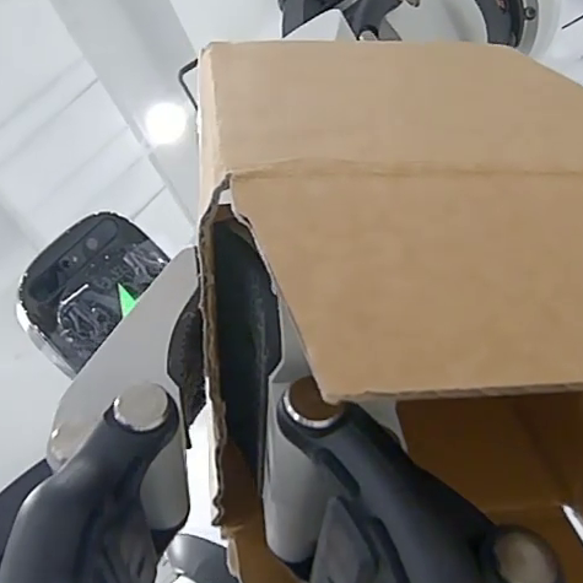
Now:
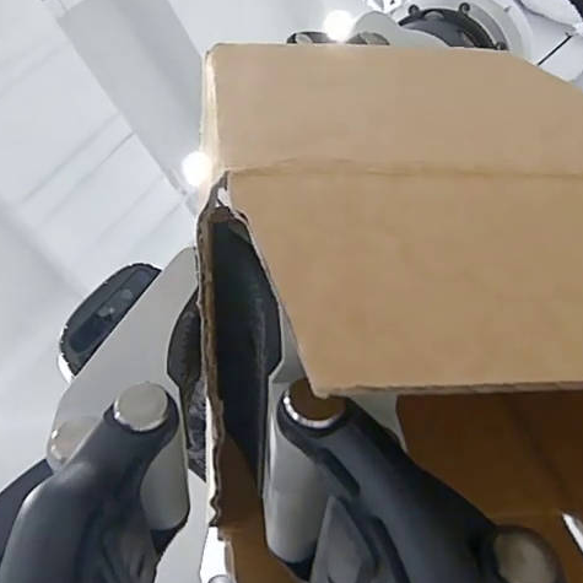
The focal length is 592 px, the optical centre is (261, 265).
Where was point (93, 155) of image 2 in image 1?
[56, 99]
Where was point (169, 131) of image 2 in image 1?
[136, 82]
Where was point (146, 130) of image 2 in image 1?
[112, 78]
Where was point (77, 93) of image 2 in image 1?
[42, 34]
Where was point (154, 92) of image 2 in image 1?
[122, 39]
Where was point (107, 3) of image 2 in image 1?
out of view
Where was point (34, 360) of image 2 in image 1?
out of view
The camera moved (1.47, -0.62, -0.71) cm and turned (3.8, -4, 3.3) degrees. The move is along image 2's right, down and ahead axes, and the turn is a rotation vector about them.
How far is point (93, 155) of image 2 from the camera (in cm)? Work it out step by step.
In image 1: (56, 99)
Lens distortion: small
Corrected for the turn = (56, 99) rotated by (-3.8, 4, -3.3) degrees = (96, 154)
Disparity in x = 96 - 93 = 3 px, too small to triangulate
Estimated depth ≈ 331.9 cm
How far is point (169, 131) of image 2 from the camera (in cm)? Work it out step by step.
In image 1: (136, 82)
Lens distortion: small
Corrected for the turn = (136, 82) rotated by (-3.8, 4, -3.3) degrees = (172, 132)
Disparity in x = 172 - 169 = 3 px, too small to triangulate
Estimated depth ≈ 403.2 cm
